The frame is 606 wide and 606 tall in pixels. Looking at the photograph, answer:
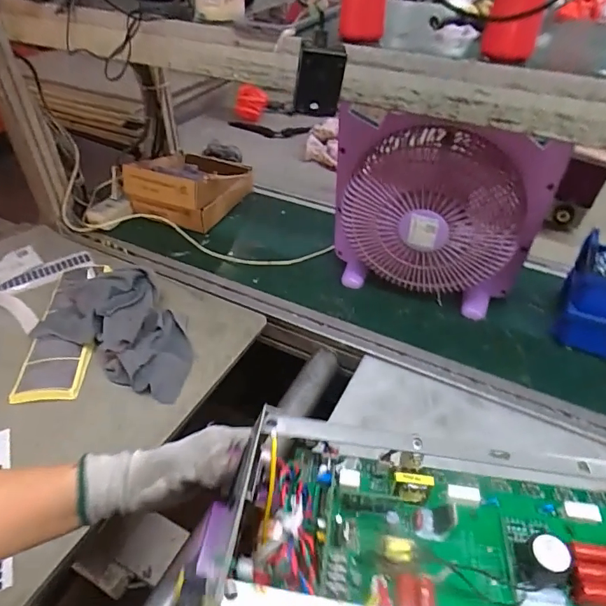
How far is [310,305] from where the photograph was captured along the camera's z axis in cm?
77.6

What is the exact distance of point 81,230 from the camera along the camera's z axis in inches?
35.40

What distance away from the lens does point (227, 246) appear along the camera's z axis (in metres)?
0.886

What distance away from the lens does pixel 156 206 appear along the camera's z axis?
2.996 feet

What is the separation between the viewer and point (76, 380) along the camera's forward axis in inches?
25.07

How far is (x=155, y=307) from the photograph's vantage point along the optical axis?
0.714 m

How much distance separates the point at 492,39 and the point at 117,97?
0.990 metres

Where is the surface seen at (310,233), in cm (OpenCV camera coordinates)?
(1.6, -14.2, 93.6)

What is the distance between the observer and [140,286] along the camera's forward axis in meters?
0.722

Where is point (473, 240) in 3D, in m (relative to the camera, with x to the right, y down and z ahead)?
(0.247, -0.091, 0.667)

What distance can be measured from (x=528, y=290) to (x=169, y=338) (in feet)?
1.968

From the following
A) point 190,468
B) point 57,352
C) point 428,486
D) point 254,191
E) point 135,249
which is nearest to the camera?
point 428,486

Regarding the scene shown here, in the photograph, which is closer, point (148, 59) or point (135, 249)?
point (148, 59)

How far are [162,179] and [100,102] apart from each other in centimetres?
48.4

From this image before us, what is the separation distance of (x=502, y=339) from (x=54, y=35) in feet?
2.631

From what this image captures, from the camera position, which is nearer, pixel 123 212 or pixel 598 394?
pixel 598 394

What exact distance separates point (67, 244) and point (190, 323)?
0.341 metres

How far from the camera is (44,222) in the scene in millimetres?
898

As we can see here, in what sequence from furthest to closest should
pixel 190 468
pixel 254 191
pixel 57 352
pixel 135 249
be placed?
pixel 254 191 → pixel 135 249 → pixel 57 352 → pixel 190 468

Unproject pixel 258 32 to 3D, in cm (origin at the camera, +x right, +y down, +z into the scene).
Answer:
(-5.1, -30.9, 52.6)

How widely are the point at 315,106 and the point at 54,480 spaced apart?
359mm

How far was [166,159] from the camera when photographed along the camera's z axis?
1023 millimetres

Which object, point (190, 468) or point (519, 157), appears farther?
point (519, 157)
